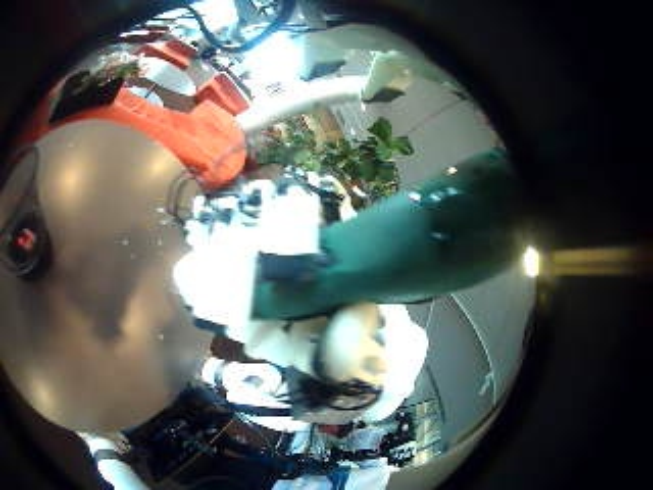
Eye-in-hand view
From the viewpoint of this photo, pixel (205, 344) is 47.0 centimeters away.
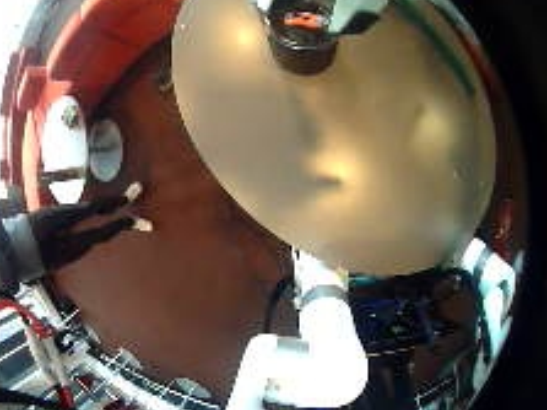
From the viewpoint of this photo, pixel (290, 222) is 37.0 centimeters away.
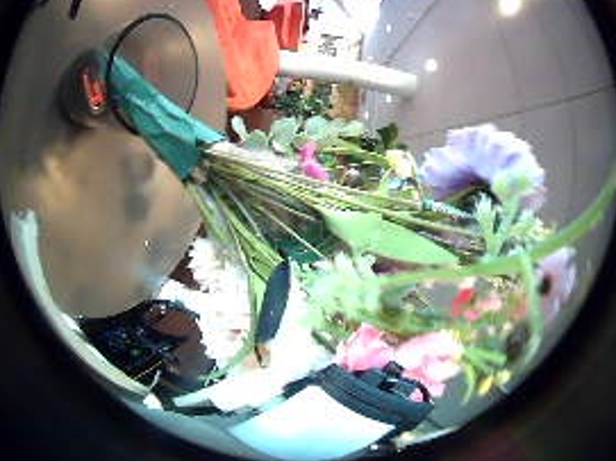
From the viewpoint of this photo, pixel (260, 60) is 125.1 centimeters away.
